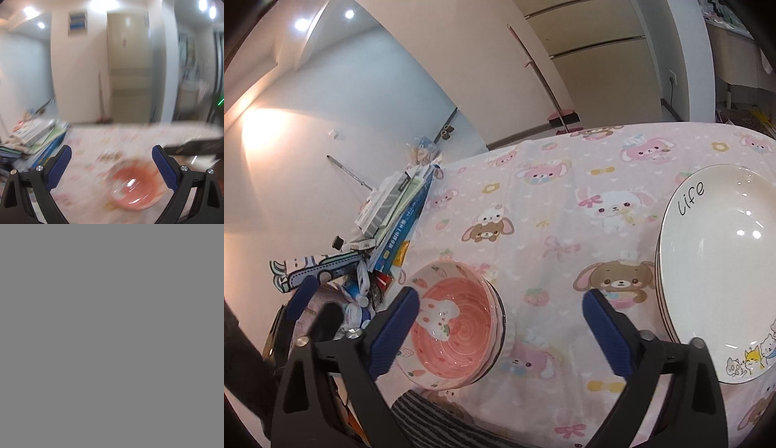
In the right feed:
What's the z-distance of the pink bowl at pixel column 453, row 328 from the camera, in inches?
8.2 in.

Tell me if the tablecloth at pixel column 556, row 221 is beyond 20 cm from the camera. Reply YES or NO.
YES.

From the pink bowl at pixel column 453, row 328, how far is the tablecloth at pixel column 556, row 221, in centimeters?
That's roughly 17.7 cm.

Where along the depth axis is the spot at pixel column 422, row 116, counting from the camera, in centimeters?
About 270.7 cm from the camera.

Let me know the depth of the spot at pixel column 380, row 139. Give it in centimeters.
211.8 cm or so.

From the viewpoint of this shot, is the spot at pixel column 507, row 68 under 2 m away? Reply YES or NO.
YES.

